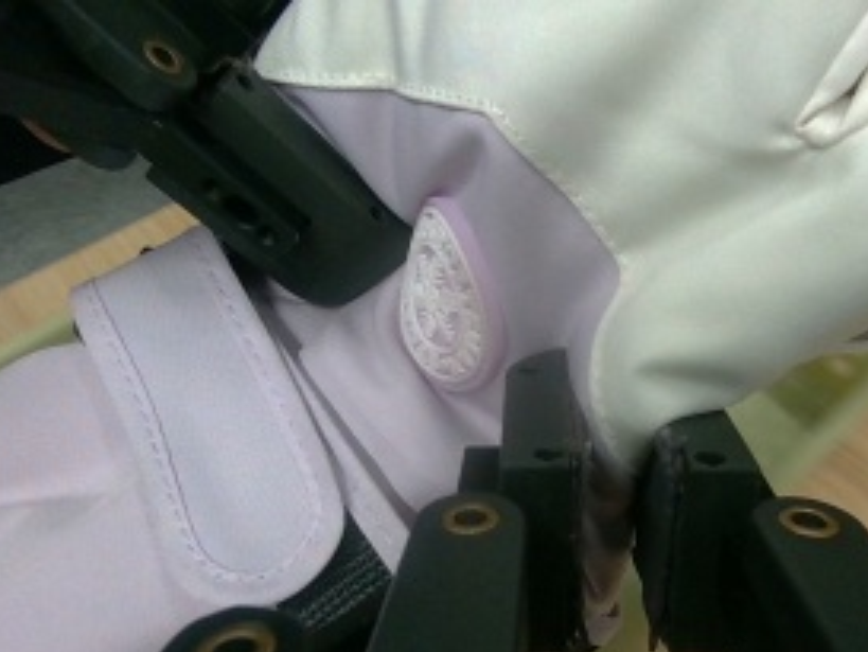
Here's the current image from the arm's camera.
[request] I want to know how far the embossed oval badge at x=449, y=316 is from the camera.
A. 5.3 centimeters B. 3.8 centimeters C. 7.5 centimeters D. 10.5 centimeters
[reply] D
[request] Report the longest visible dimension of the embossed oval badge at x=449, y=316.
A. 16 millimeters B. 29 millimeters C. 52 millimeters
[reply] B
